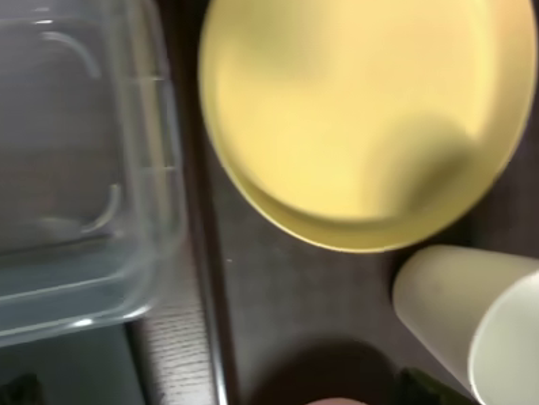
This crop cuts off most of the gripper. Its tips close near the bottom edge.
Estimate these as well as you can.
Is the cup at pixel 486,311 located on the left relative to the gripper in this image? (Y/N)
N
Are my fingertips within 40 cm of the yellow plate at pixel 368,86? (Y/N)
Y
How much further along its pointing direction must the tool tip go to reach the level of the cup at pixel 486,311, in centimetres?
8.7 cm
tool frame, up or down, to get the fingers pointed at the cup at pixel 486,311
down
